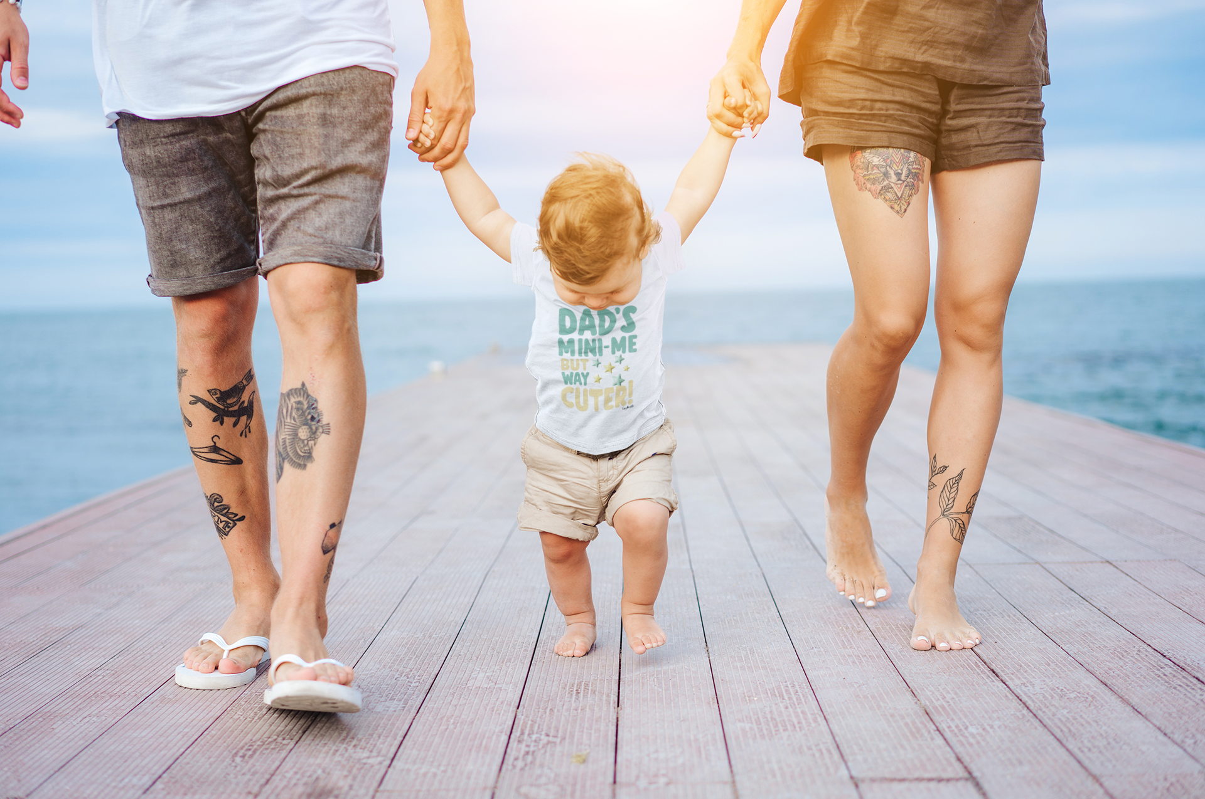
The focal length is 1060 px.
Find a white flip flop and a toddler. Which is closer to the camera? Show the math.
White flip flop: at (310, 691), depth ~ 145.1 cm
Toddler: at (597, 370), depth ~ 175.3 cm
Depths: 145.1 < 175.3
Answer: white flip flop
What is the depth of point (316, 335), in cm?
161.6
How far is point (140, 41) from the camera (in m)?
1.64
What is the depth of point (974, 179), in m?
1.85
